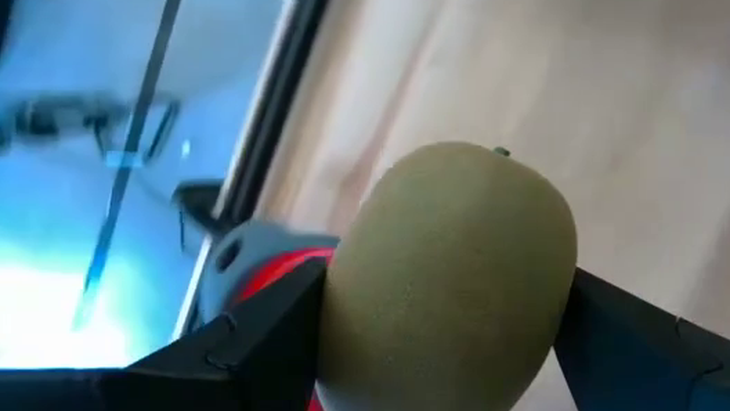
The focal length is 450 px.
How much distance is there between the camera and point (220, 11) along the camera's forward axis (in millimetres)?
1652

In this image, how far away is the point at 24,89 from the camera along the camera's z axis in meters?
2.29

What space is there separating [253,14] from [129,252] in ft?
3.65

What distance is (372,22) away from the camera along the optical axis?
357mm

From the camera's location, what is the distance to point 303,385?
0.292 feet

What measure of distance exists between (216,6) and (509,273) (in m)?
1.83

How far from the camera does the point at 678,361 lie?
5.9cm

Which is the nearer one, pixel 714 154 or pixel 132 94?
pixel 714 154

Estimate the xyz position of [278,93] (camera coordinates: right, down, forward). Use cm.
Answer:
(-7.5, -9.8, 39.9)

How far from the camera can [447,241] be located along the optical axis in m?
0.09

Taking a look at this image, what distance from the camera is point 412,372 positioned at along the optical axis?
86 millimetres

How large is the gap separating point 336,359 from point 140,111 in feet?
6.68

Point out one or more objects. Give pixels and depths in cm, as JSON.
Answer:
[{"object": "brown kiwi", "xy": [448, 282], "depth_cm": 8.4}]

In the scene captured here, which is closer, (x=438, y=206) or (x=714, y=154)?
(x=438, y=206)

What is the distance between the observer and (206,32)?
169.0 cm

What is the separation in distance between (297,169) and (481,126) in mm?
166

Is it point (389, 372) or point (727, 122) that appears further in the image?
point (727, 122)

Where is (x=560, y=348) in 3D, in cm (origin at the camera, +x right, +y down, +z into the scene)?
(4.3, 3.1, 9.4)
